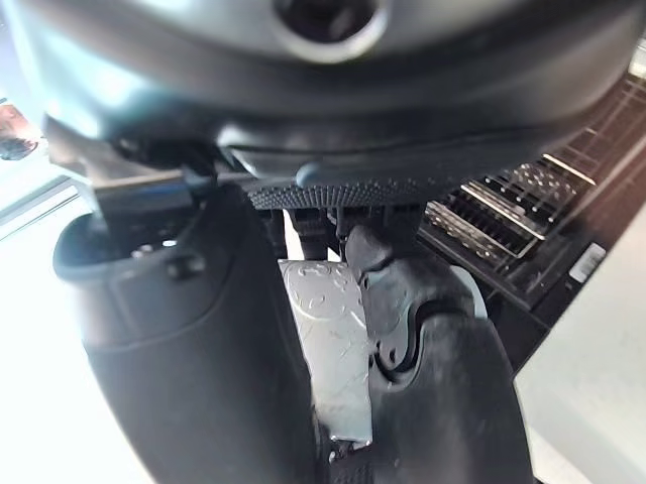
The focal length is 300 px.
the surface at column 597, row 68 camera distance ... 0.048 m
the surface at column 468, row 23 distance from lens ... 0.039 m
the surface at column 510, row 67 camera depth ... 0.045 m
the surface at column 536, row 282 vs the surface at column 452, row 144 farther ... the surface at column 536, row 282
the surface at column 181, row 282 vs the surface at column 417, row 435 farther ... the surface at column 417, row 435
